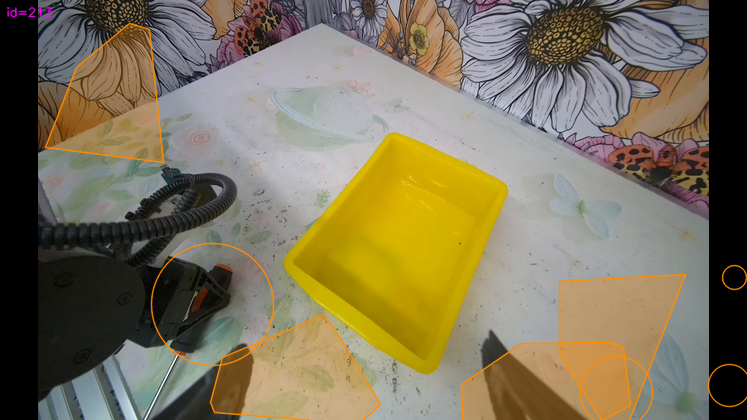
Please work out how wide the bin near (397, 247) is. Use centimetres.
17.6 centimeters
